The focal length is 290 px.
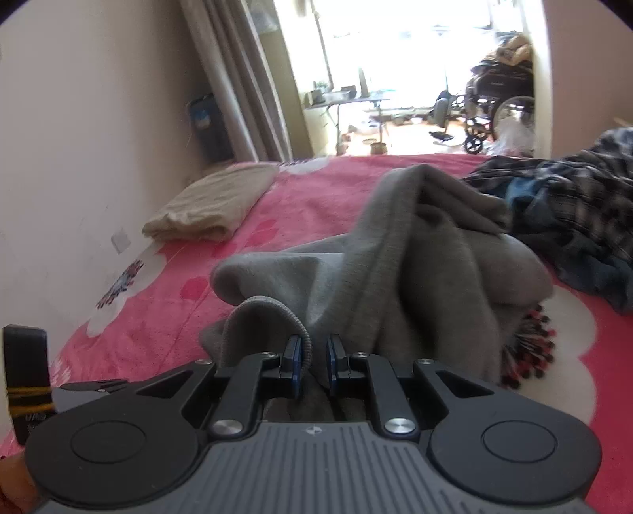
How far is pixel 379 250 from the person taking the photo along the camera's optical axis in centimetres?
17.4

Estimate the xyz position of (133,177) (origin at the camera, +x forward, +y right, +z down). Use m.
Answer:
(1.106, -0.842, -0.427)

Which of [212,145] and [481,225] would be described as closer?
[481,225]

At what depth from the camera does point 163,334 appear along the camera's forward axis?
33.0 centimetres

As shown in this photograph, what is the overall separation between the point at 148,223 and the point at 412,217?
52.7cm

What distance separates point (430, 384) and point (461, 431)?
19 mm

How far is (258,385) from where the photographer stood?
0.075 m

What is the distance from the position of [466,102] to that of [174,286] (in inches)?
81.23

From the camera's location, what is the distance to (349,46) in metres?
1.876

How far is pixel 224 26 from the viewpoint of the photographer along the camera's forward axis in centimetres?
107.0

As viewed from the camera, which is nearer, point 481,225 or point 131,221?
point 481,225

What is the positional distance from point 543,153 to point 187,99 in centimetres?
192.9

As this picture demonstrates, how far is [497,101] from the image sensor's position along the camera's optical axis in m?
1.366

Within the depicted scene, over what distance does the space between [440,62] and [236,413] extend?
2749 millimetres

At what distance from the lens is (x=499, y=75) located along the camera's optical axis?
1236 mm

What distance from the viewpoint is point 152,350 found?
31.1cm

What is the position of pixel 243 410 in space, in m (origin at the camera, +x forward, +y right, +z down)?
(0.062, -0.017, 0.033)

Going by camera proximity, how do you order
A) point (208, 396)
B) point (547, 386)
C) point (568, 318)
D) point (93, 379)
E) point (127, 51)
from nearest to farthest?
1. point (208, 396)
2. point (547, 386)
3. point (568, 318)
4. point (93, 379)
5. point (127, 51)

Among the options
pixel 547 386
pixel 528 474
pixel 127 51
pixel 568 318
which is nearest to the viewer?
pixel 528 474

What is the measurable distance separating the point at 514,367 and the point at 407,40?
104.30 inches

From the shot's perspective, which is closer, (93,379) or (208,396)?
(208,396)

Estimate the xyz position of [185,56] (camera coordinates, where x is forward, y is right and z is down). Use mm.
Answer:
(1193, -733, -1194)

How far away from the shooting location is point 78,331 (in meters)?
0.392
